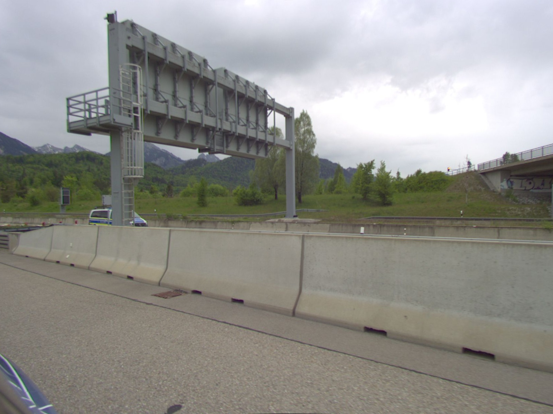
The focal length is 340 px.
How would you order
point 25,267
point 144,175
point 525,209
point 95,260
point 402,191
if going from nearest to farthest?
point 95,260 → point 25,267 → point 144,175 → point 525,209 → point 402,191

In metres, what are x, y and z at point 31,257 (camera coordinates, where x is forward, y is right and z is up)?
(12.46, -8.57, -1.73)

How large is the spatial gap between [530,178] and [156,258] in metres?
61.5

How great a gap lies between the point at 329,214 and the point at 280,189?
52.9ft

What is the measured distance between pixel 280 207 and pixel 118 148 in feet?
141

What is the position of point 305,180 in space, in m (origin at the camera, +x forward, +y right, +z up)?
(53.65, 4.45, 4.04)

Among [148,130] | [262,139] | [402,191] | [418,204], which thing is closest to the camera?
[148,130]

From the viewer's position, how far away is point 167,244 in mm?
7331

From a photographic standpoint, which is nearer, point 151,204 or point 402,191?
point 402,191

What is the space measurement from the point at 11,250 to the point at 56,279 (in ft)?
28.8

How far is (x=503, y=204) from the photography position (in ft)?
158

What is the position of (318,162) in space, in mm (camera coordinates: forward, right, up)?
(54397, 6606, 6922)

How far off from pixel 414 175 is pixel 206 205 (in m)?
39.8

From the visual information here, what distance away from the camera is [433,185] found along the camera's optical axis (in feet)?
196

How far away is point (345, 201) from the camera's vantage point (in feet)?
187

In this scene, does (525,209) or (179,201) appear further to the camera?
(179,201)

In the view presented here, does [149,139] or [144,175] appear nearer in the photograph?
[144,175]

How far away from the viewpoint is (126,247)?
8.50 metres

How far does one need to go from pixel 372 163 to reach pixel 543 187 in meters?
26.1

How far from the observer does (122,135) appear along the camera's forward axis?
14024 mm

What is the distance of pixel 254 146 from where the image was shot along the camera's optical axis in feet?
78.1

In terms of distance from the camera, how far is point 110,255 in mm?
8940

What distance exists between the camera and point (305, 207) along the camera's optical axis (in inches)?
2145
